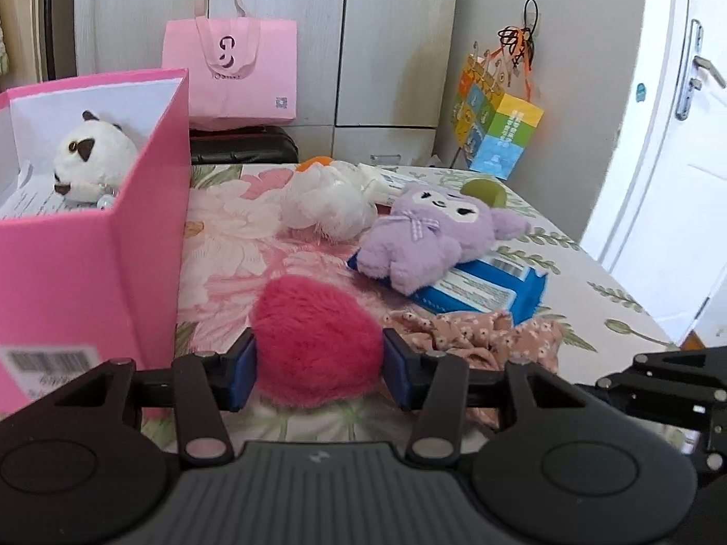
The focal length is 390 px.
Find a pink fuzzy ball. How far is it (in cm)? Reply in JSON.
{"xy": [316, 341], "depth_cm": 13.4}
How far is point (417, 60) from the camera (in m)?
1.014
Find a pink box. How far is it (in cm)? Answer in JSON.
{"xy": [5, 306], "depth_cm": 10.2}
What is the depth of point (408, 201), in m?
0.262
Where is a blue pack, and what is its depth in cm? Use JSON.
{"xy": [492, 283], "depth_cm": 23.8}
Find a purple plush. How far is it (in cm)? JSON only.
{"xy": [431, 231], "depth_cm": 23.0}
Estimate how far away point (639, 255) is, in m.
0.663
